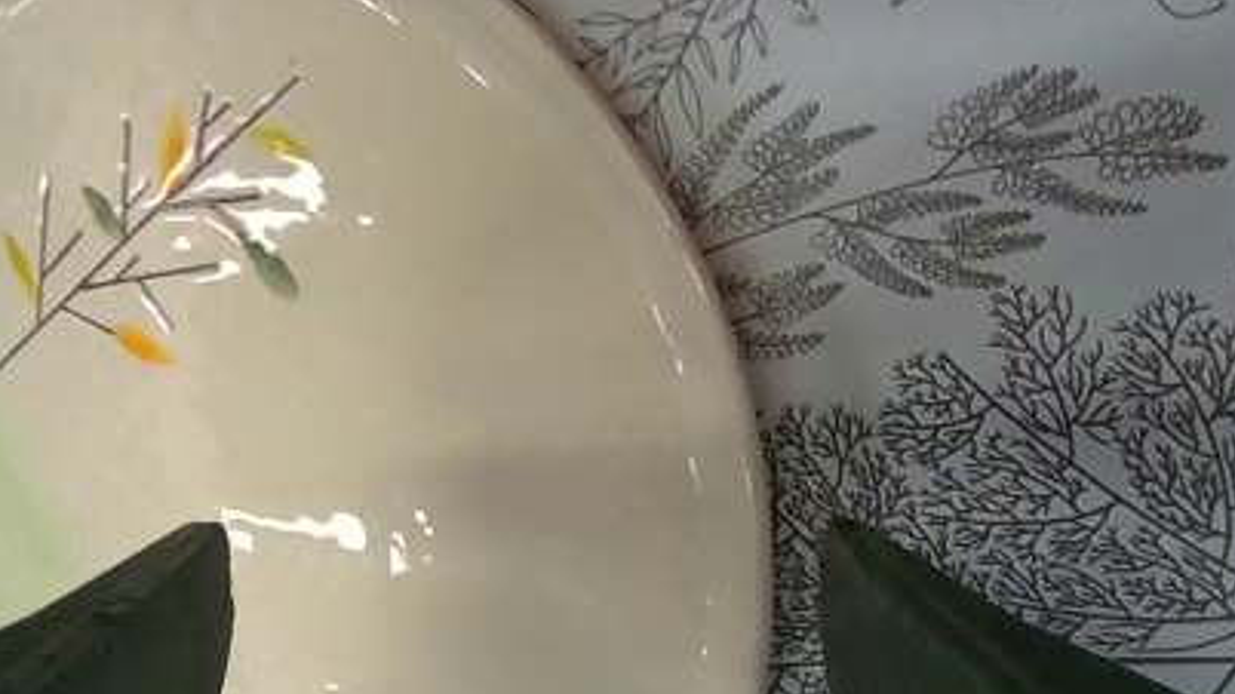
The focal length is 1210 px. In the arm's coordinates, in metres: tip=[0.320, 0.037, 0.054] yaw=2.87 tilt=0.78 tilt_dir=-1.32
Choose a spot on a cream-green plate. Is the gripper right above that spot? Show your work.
Cream-green plate: at (222, 216)
Where the gripper would land: (626, 485)
Error right in the image: about -0.074 m
Error up in the image: about 0.037 m
Image right, in the arm's axes = (cos(yaw), sin(yaw)) = (cos(2.87), sin(2.87)) = (-0.963, 0.268)
Image up, in the arm's axes = (-sin(yaw), cos(yaw)) = (-0.268, -0.963)
Move = error right * image right + error up * image up = -0.074 * (-0.963, 0.268) + 0.037 * (-0.268, -0.963) = (0.061, -0.055) m
Target = tip + move = (0.320, 0.037) + (0.061, -0.055) = (0.381, -0.018) m
Distance to move = sqrt(0.061^2 + (-0.055)^2) = 0.082 m
Lined up (within 0.02 m)? 0.082 >= 0.02, so no
